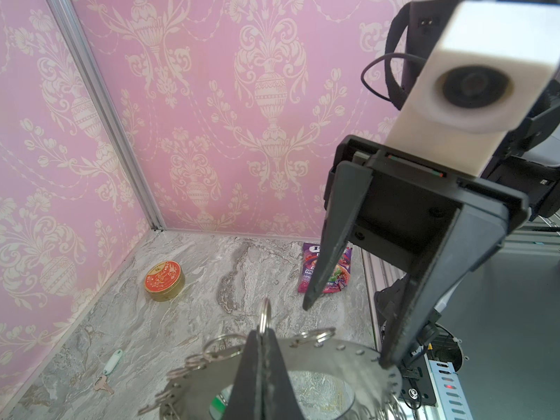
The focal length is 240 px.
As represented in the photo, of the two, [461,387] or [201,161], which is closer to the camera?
[461,387]

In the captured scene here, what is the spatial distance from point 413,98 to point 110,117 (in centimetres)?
78.6

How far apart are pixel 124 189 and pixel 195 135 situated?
30.5 centimetres

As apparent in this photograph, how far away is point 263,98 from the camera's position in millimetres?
577

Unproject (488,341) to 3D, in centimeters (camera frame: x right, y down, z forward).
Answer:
(40.3, 23.9, 49.6)

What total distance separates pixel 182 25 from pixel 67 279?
64.6cm

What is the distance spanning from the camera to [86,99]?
586 mm

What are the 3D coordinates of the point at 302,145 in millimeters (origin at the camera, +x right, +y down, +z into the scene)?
(58, -161, 633)

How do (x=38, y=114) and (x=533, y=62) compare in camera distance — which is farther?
(x=38, y=114)

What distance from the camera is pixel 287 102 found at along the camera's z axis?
0.576 metres

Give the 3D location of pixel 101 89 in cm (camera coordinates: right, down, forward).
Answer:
(-48.5, -30.6, 59.9)

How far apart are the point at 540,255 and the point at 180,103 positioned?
989 millimetres

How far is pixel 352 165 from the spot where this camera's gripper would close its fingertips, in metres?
0.101

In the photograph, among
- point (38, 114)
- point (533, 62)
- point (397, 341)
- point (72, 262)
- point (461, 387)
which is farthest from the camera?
point (72, 262)

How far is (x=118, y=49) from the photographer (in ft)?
1.820

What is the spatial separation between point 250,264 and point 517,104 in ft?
2.094

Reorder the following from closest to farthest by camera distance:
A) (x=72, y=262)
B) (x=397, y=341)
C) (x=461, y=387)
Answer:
(x=397, y=341) < (x=461, y=387) < (x=72, y=262)

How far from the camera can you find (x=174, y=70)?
1.859 feet

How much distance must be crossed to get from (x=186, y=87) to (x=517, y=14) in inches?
25.40

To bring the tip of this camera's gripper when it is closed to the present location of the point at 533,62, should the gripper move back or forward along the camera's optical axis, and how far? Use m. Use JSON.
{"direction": "back", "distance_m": 0.017}

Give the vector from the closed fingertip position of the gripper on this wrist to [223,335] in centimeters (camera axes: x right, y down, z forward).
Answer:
(-12.2, 21.3, 43.2)

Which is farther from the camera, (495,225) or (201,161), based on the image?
(201,161)

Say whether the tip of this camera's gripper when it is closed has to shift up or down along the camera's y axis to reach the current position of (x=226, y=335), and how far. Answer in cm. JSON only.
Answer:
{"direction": "down", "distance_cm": 21.2}

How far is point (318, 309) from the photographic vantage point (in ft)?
1.850

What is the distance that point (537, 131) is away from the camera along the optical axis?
0.203 m

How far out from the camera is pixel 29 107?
464mm

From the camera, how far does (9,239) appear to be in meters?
0.444
